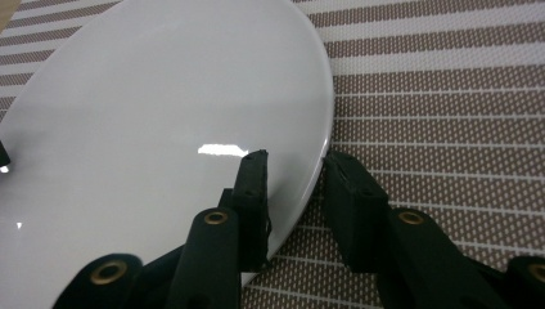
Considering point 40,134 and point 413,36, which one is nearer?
point 413,36

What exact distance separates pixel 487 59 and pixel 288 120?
9.2 cm

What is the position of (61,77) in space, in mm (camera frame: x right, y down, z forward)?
(-147, -53, 193)

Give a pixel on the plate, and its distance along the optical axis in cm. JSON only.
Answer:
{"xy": [160, 97], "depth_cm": 17.8}

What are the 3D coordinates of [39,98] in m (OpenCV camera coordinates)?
(-0.160, -0.038, 0.191)

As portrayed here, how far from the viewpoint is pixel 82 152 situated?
176mm

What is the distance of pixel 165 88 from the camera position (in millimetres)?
179

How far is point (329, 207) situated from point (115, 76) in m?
0.179

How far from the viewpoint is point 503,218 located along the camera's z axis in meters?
0.099

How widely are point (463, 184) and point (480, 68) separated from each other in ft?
0.179

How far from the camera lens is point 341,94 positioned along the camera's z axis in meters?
0.136

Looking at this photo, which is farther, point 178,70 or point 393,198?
point 178,70

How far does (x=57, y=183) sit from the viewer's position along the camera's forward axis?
6.69 inches

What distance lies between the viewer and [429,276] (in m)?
0.052

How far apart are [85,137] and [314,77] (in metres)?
0.154

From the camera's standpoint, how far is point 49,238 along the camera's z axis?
0.491ft

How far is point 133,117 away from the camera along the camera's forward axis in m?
0.178
